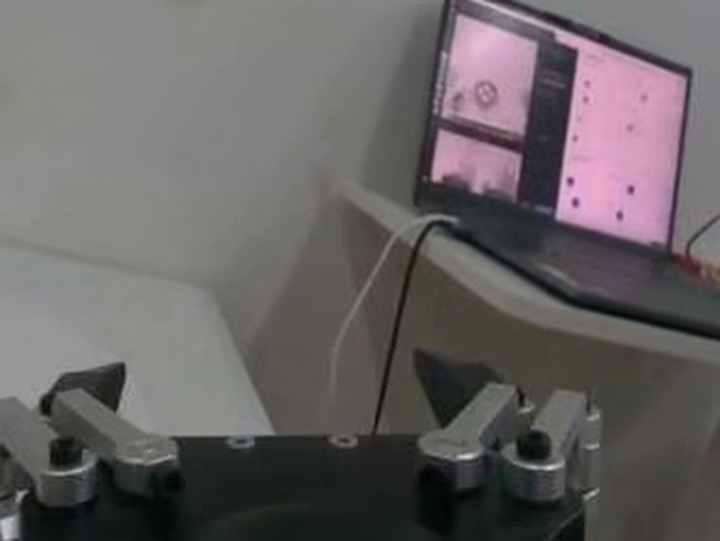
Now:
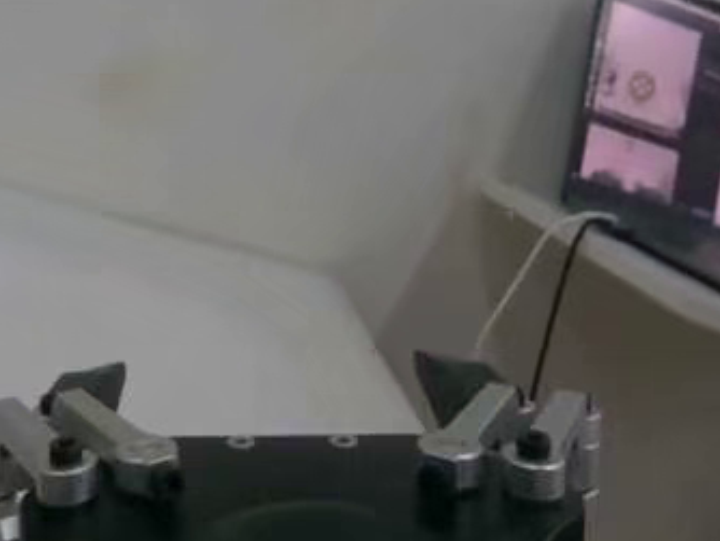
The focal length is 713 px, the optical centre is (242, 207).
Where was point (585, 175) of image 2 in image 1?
[435, 179]
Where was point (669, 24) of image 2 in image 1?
[508, 35]
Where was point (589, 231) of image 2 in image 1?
[431, 233]
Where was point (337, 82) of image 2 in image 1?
[199, 96]
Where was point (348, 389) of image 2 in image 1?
[201, 399]
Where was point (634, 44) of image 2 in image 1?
[477, 54]
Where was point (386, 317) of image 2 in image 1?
[259, 325]
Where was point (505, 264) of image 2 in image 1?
[372, 266]
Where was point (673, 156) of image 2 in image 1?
[516, 158]
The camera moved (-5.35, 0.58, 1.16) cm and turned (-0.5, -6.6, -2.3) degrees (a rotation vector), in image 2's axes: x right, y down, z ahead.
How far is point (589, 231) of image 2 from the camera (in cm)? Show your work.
Same point in image 1: (431, 233)
Lens distortion: small
Without the rotation = (431, 233) rotated by (0.5, 6.6, 2.3) degrees = (521, 237)
Shift in x = 521 − 589 = -68 px
Pixels from centre = 521 − 242 = 279 px
Depth = (focal length × move right − pixels from centre × move ahead) / shift = (713 × (-5.35) − 279 × 1.16) / (-68) = (-3814.55 − 323.64) / (-68) = -4138.19 / (-68) = 60.9 cm
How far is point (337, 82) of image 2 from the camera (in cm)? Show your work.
Same point in image 1: (199, 96)
Lens distortion: small
Without the rotation = (199, 96) rotated by (0.5, 6.6, 2.3) degrees = (286, 90)
Shift in x = 286 − 337 = -51 px
Pixels from centre = 286 − 242 = 44 px
Depth = (focal length × move right − pixels from centre × move ahead) / shift = (713 × (-5.35) − 44 × 1.16) / (-51) = (-3814.55 − 51.04) / (-51) = -3865.59 / (-51) = 75.8 cm
